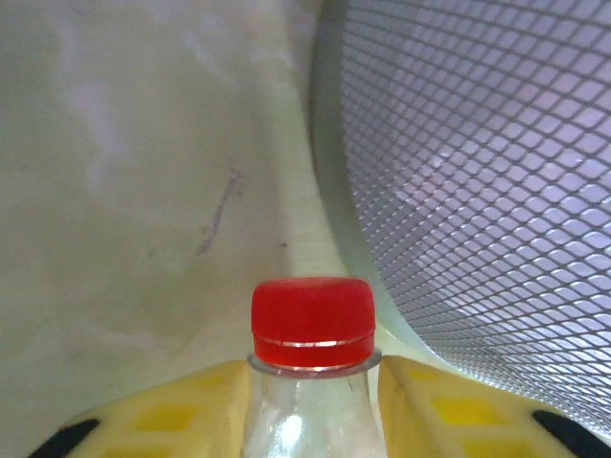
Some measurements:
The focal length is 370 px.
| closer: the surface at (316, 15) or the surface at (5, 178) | the surface at (5, 178) |
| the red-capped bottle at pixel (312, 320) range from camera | 74 mm |
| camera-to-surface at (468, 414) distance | 70 mm |
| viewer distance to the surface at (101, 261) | 91 mm |
